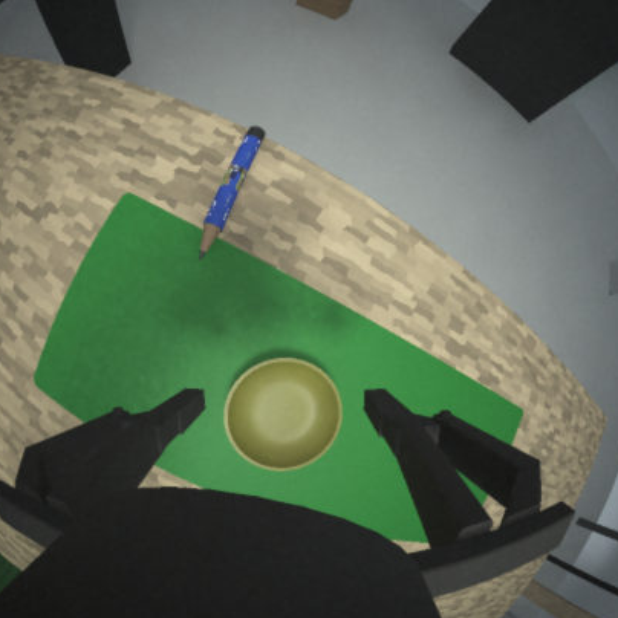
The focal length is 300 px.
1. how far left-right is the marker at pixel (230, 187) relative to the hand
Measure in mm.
left by 55
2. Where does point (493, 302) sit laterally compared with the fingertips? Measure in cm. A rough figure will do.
right by 26
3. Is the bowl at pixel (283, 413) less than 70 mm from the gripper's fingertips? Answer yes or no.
no
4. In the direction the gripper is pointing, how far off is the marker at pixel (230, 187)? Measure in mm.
104
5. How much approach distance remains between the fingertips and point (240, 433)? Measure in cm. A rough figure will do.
9
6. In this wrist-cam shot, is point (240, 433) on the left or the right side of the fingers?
left
